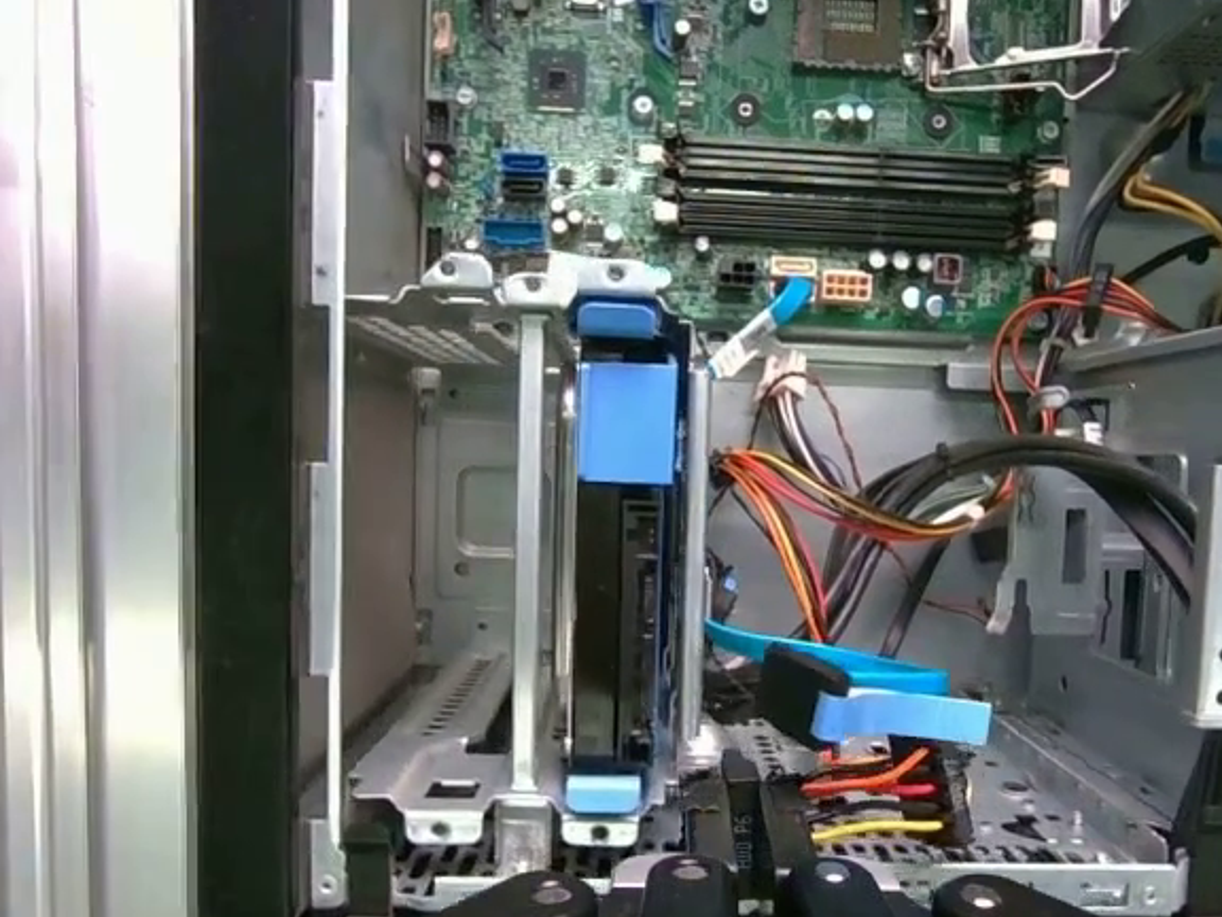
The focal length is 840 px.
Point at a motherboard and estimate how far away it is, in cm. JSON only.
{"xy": [737, 139], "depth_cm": 31.5}
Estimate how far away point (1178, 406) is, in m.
0.253
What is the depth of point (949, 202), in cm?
32.2
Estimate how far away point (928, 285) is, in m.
0.326
